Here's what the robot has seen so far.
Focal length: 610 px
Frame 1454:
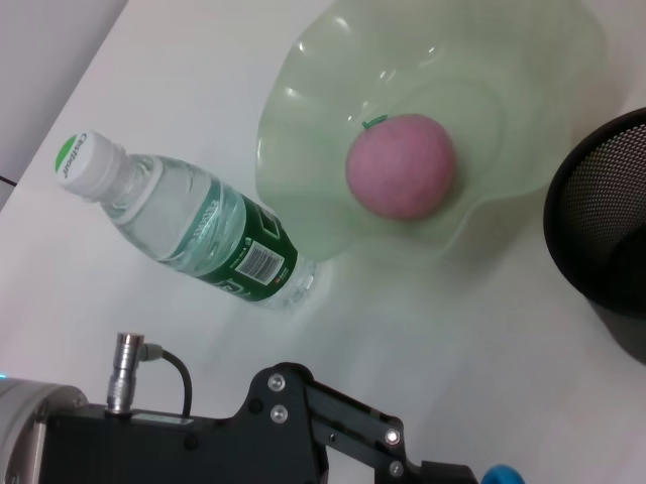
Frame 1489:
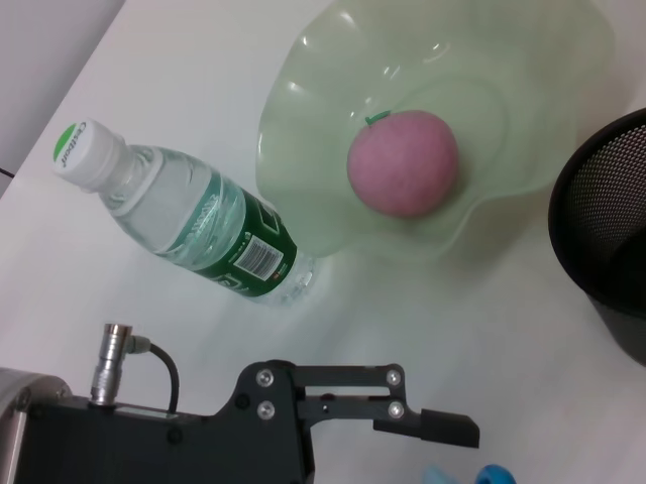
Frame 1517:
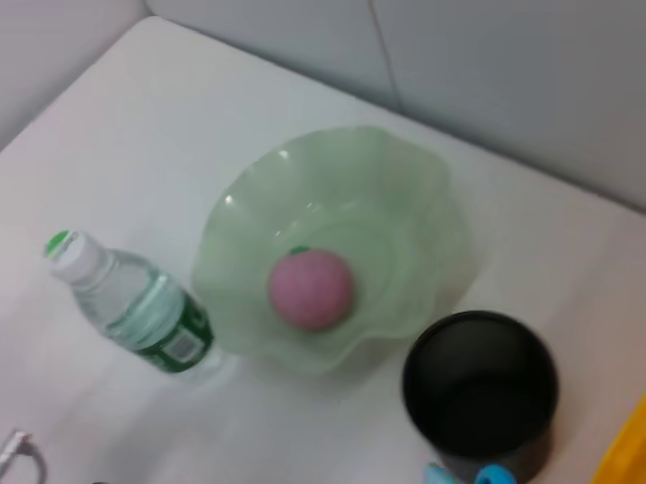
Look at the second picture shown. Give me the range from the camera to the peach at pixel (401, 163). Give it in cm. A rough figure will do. Looks like 34 cm.
